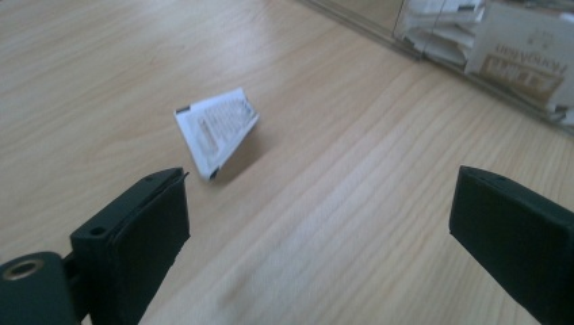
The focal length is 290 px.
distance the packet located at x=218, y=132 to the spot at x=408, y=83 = 6 inches
